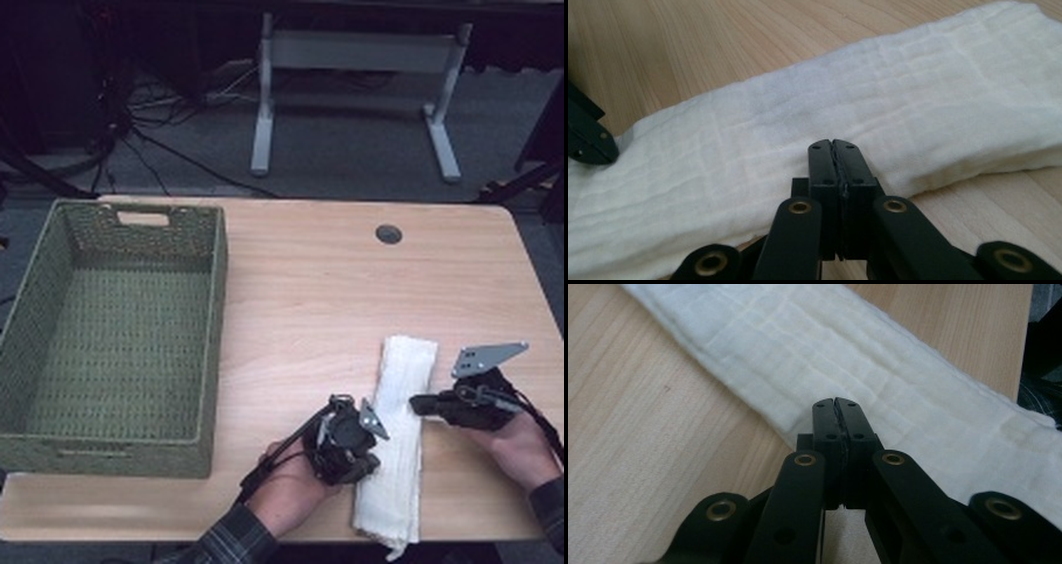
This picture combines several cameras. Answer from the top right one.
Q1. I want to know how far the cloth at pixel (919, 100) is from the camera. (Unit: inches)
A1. 4.3

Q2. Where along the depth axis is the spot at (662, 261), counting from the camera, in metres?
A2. 0.090

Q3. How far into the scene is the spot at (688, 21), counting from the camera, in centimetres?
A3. 17.8

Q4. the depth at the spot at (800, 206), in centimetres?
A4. 7.1

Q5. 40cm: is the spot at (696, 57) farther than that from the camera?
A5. no

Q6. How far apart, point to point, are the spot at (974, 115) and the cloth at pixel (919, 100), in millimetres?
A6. 21

